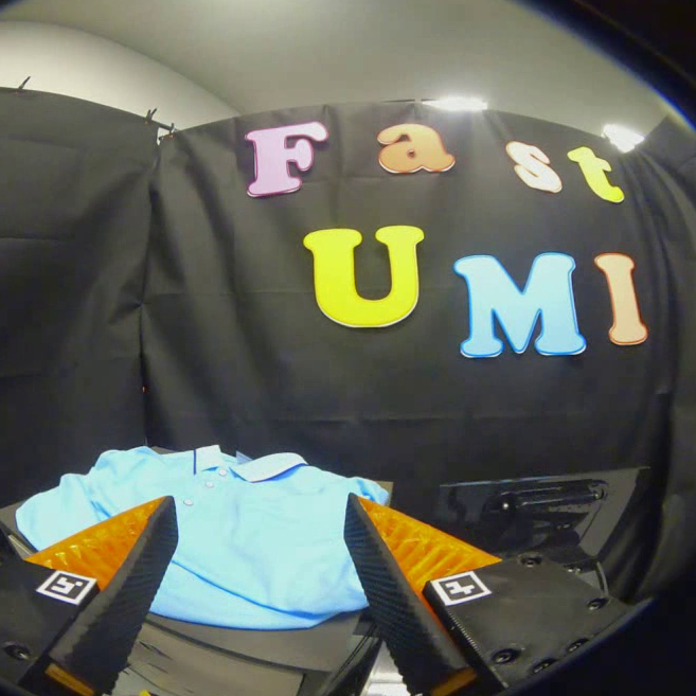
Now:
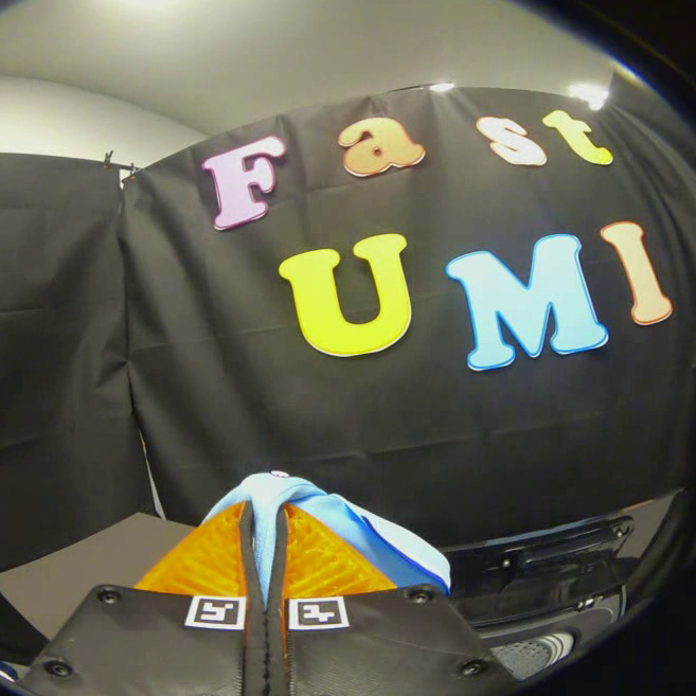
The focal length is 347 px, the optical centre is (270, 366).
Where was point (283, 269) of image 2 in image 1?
[307, 240]
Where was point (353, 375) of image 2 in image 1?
[356, 345]
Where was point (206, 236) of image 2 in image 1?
[237, 200]
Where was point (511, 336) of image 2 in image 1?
[501, 332]
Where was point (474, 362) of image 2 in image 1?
[465, 350]
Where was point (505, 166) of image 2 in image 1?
[523, 188]
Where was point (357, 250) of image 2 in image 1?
[379, 235]
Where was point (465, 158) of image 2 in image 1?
[489, 174]
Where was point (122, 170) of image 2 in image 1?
[161, 128]
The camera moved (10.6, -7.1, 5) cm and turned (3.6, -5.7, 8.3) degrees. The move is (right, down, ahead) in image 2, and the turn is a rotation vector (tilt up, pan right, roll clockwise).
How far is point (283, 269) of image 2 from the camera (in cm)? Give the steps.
Same point in image 1: (307, 240)
Lens distortion: too large to triangulate
Depth by eye ≈ 86.9 cm
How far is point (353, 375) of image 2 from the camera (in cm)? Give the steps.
Same point in image 1: (356, 345)
Lens distortion: small
With the camera's turn undone = (356, 345) rotated by (-3.6, 5.7, -8.3) degrees = (391, 351)
Shift in x = 391 - 353 = 38 px
Pixels from centre = 391 - 270 = 121 px
Depth = (focal length × move right - pixels from centre × move ahead) / shift = (347 × 10.6 - 121 × 5) / 38 = (3678.2 - 605) / 38 = 3073.2 / 38 = 80.9 cm
